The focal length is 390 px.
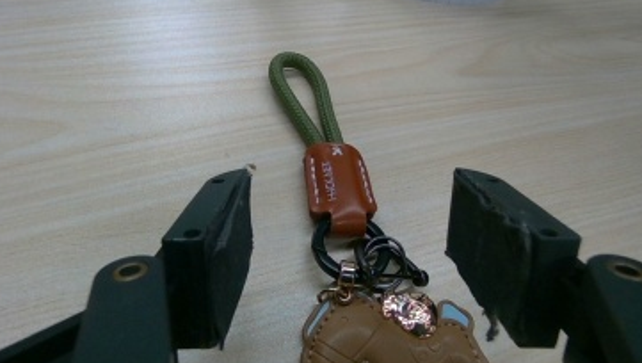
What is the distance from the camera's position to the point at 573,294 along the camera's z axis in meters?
0.067

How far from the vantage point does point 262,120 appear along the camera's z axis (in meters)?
0.174

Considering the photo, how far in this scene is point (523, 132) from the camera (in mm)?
194

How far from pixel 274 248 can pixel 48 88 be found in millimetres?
127

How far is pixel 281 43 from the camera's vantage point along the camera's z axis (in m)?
0.213

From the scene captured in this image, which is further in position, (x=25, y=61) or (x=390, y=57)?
(x=390, y=57)

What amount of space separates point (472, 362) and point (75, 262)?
126 millimetres

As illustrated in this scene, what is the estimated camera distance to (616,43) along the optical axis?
0.271 metres

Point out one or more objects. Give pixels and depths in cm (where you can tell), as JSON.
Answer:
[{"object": "loose metal rings", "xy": [379, 257]}, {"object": "keychain", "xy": [335, 187], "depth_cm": 14.1}]

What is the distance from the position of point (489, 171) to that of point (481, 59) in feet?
0.305

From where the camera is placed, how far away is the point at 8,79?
0.168 metres

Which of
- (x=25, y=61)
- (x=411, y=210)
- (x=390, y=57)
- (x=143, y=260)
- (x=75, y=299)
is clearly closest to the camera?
(x=143, y=260)

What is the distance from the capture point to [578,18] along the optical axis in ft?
0.950

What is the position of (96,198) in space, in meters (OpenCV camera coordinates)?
(-0.080, 0.006, 0.138)

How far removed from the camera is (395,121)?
0.609 feet

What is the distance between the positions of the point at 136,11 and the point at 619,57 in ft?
1.024

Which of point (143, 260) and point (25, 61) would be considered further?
point (25, 61)

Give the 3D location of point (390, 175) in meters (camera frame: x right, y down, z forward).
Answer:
(0.029, -0.003, 0.164)
